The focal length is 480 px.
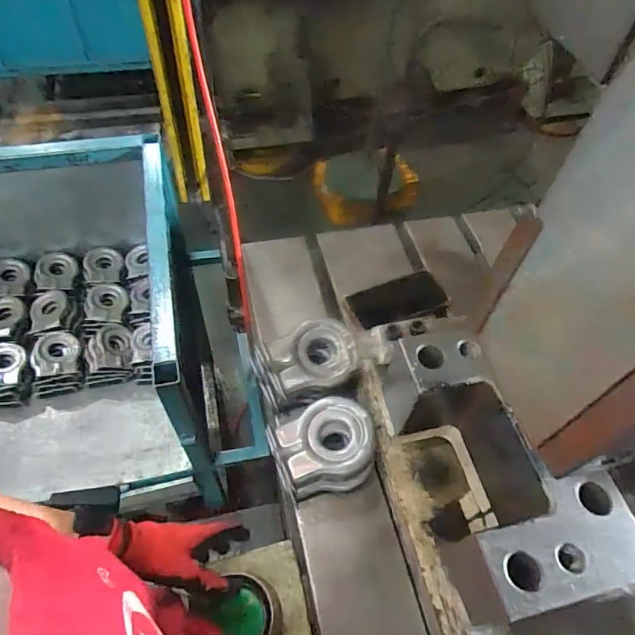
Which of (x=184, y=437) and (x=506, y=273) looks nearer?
(x=506, y=273)

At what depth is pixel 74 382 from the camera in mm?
1022

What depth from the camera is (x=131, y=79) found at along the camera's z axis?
1.985m

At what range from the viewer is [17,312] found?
3.496 ft

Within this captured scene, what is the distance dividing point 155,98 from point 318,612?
2109 millimetres

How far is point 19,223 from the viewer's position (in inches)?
41.25

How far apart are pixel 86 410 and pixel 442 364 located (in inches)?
34.24

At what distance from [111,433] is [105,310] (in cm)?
28.1

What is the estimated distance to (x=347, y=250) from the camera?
822 mm

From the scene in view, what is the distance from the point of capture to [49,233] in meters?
1.091

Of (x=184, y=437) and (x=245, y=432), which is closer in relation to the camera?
(x=184, y=437)

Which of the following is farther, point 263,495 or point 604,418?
point 263,495

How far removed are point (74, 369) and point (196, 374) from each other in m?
0.448

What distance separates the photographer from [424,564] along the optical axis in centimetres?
51.9

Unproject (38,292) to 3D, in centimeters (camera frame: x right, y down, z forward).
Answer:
(-64.0, -5.8, 109.4)

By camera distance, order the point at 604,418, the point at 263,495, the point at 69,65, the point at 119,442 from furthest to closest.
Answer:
1. the point at 69,65
2. the point at 263,495
3. the point at 119,442
4. the point at 604,418

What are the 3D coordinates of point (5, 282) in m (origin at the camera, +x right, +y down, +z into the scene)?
(-0.721, -0.080, 1.101)

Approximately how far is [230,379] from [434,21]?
5.688 ft

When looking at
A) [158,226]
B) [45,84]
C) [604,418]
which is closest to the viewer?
[604,418]

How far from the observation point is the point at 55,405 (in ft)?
3.350

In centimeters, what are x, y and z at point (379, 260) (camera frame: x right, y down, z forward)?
(10.5, -9.6, 80.5)

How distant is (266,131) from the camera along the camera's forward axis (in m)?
2.270

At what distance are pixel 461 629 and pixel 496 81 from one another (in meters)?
2.484
